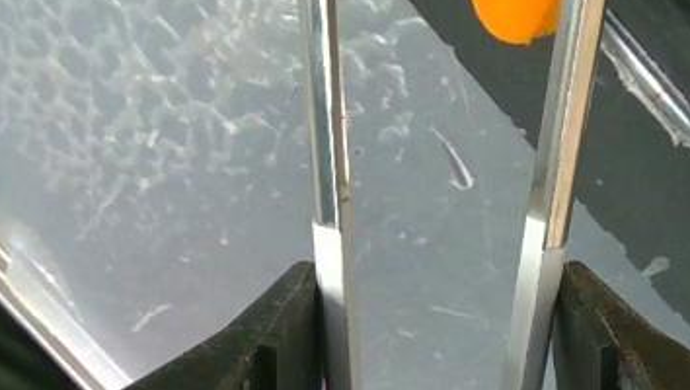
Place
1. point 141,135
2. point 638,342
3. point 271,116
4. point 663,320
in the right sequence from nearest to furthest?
point 638,342
point 663,320
point 271,116
point 141,135

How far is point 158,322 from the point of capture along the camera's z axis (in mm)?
501

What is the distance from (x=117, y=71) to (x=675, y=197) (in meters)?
0.25

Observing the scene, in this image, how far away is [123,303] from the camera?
51.6cm

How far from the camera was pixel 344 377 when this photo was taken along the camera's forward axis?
0.454 feet

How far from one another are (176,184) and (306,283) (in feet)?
0.94

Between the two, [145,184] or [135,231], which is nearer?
[145,184]

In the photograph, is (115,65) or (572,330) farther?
(115,65)

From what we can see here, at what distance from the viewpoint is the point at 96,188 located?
0.46 meters

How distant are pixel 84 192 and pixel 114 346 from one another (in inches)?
5.34

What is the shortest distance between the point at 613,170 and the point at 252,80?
0.15 metres

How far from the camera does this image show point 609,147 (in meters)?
0.25

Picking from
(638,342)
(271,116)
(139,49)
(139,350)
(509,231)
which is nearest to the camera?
(638,342)

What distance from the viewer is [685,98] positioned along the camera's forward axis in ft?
0.74

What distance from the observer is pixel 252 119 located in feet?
1.14

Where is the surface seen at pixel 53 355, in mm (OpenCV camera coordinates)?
(-210, 117, 644)

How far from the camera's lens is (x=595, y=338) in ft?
0.34

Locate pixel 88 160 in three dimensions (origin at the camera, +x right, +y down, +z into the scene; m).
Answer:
(-0.129, -0.017, 0.447)

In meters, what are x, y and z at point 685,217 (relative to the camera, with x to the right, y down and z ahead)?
(0.103, 0.007, 0.244)

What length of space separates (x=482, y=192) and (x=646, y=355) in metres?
0.20

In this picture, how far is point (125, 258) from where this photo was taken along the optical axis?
1.580 ft

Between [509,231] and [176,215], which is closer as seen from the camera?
[509,231]

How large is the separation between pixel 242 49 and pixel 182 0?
31 mm
